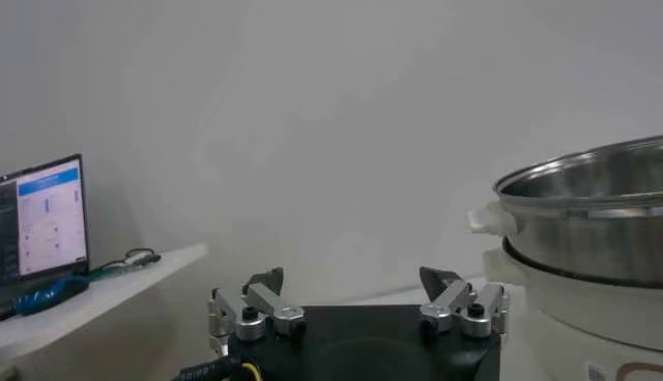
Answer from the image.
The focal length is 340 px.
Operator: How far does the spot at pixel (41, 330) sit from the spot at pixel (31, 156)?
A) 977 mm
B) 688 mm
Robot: B
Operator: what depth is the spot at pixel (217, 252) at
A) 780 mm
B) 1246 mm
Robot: A
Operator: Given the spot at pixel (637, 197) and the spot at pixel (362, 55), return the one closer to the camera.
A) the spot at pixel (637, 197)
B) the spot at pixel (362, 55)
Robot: A
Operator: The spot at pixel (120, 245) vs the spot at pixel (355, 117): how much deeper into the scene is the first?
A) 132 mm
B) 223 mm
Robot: A
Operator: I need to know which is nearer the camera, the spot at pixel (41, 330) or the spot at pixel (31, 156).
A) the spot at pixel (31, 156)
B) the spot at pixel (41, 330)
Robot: B
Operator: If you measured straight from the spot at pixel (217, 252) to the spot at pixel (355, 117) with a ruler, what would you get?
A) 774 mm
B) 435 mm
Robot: B
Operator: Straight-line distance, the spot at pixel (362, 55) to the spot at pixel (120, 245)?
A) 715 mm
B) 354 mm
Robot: A
